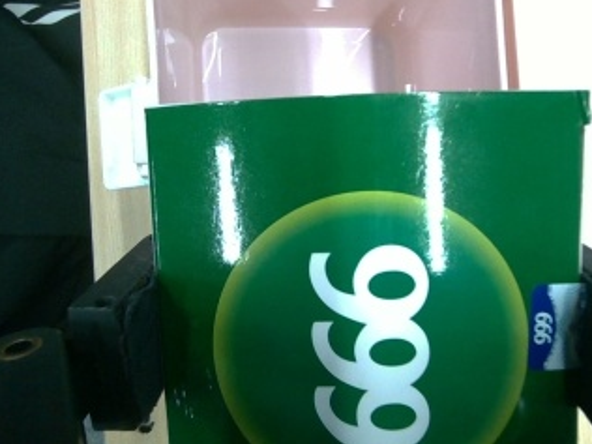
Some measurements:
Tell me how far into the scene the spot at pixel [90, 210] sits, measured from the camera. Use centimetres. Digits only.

29.3

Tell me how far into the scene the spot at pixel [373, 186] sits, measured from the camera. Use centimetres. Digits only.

7.0

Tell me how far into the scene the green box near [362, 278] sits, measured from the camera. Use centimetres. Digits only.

7.2

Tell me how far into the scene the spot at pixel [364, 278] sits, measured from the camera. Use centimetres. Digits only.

7.2

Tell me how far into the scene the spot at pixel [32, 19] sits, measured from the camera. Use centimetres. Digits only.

32.1

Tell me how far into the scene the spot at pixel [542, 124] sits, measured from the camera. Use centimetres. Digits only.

6.7

